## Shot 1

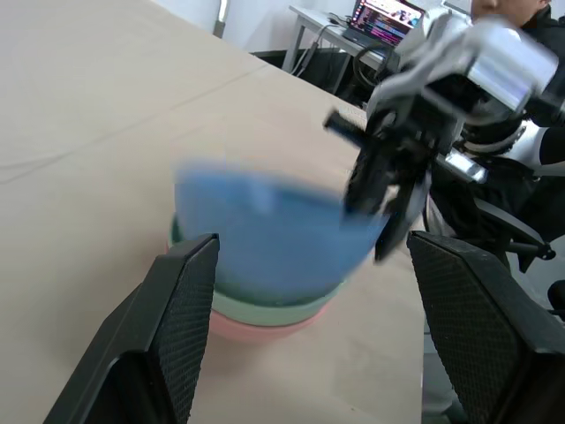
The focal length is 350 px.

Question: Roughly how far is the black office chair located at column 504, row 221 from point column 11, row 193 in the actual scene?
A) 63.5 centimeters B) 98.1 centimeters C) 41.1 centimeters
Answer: B)

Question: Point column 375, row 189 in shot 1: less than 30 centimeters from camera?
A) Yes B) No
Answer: A)

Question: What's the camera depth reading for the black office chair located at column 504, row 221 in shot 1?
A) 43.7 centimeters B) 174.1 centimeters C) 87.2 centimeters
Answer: C)

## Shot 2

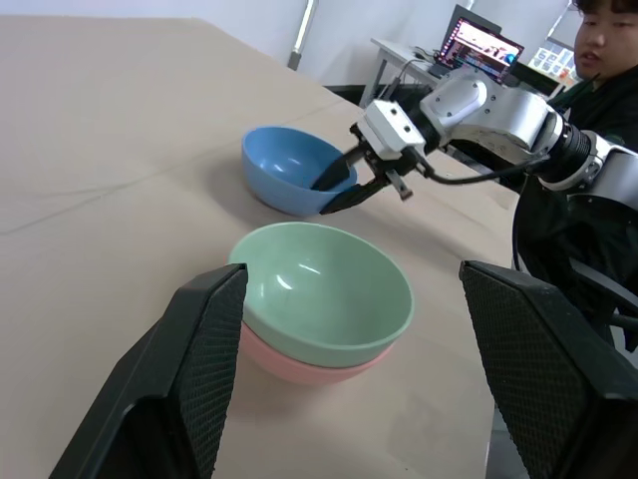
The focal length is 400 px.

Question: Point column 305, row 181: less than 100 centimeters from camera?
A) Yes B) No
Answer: A)

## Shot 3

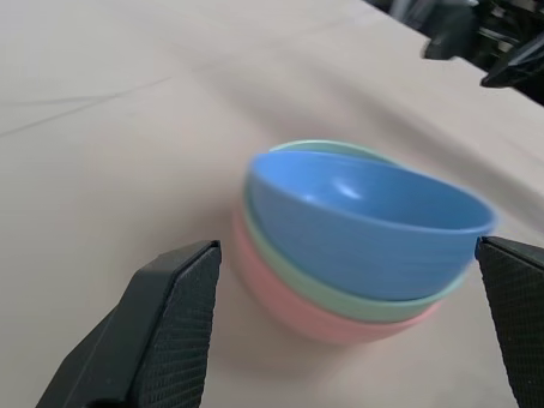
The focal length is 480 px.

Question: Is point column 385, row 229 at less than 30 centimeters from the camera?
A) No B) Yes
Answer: B)

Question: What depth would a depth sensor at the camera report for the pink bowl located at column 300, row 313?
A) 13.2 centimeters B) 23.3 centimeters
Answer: B)

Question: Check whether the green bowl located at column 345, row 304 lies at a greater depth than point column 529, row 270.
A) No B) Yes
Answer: B)

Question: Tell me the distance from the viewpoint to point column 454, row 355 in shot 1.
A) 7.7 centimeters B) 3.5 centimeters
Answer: A)

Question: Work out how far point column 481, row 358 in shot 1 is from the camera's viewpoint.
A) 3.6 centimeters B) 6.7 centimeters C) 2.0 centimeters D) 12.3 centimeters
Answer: B)

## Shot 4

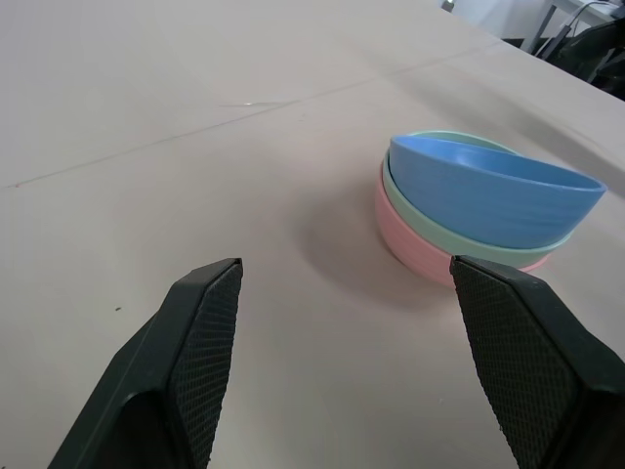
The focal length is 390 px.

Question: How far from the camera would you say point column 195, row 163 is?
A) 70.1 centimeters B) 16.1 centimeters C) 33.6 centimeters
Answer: C)

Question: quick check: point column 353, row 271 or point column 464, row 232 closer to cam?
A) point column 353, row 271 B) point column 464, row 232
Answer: B)

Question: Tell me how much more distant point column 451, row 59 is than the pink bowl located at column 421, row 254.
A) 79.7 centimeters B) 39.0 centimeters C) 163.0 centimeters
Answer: B)

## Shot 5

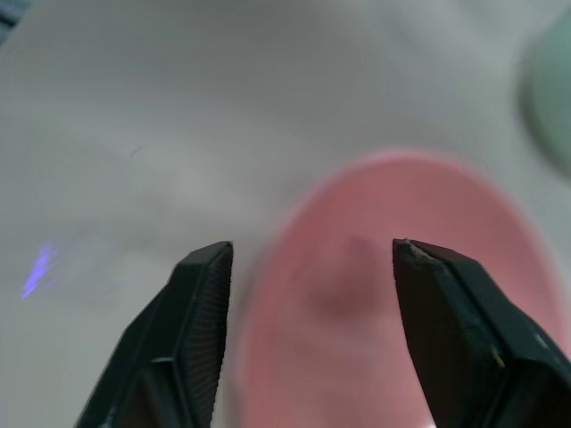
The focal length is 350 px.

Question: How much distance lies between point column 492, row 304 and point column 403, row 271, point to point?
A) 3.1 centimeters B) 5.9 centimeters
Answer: A)

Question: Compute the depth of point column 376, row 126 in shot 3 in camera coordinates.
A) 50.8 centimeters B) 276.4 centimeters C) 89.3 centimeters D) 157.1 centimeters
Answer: A)

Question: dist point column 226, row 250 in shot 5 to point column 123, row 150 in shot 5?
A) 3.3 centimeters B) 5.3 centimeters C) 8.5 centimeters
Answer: C)

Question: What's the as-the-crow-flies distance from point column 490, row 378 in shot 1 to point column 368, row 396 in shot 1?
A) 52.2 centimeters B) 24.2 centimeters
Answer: B)

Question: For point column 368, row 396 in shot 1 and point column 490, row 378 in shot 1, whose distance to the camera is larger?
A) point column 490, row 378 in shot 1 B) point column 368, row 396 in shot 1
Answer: B)

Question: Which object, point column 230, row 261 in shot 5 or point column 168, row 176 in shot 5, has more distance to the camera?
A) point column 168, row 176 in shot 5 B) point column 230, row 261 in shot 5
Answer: A)

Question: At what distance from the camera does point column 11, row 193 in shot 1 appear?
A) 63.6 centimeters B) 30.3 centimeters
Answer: B)

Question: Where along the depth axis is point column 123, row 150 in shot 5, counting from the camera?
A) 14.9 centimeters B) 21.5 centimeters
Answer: A)

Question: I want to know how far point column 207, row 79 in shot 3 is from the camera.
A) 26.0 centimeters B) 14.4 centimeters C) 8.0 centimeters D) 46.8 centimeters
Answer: D)

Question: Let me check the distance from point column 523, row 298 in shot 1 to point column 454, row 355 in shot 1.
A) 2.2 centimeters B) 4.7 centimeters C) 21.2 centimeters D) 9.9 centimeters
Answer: A)

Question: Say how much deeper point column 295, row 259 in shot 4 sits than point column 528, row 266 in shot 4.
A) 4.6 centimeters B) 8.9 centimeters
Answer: A)

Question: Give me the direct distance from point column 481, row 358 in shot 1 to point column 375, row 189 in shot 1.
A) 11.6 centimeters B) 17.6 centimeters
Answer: B)

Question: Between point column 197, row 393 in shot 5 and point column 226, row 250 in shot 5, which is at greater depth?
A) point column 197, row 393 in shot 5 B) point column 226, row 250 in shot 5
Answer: B)

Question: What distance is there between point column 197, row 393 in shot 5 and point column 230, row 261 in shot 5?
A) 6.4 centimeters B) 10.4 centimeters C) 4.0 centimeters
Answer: C)

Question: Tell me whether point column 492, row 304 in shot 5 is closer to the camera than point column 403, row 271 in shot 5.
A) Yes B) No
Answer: A)

